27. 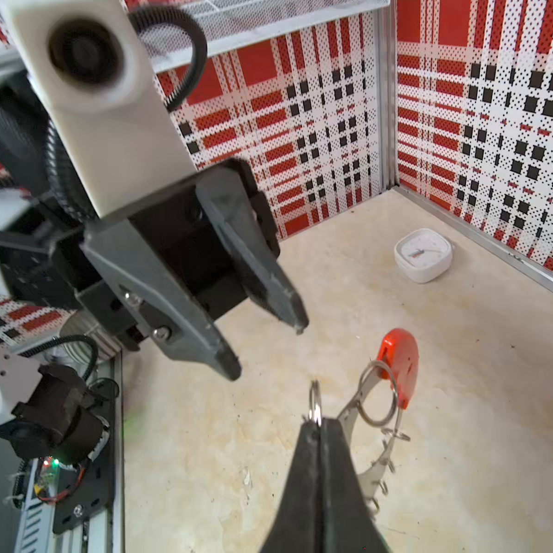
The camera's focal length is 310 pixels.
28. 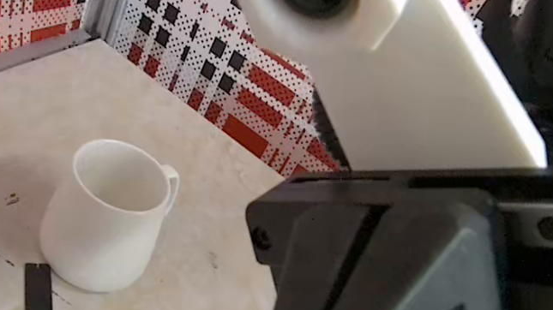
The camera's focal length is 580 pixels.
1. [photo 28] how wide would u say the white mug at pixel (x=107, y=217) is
Something like 8.6cm.
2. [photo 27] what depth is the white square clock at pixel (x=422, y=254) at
Estimated at 58.6cm.
